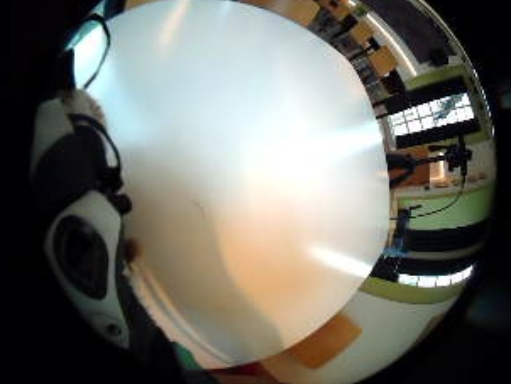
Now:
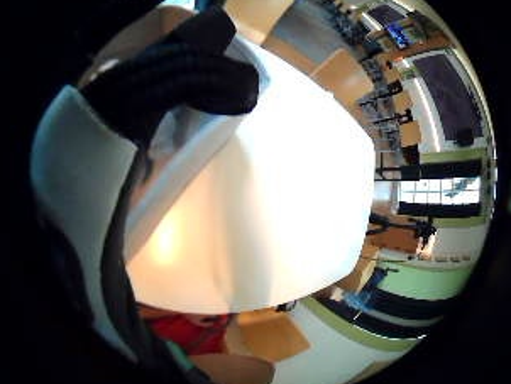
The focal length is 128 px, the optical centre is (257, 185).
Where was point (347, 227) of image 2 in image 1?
[366, 179]
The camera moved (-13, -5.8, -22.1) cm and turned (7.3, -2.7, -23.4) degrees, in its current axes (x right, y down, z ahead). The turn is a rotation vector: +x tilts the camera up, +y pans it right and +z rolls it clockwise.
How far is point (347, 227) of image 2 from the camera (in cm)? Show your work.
In image 1: (366, 179)
Lens distortion: too large to triangulate
Estimated depth: about 42.6 cm
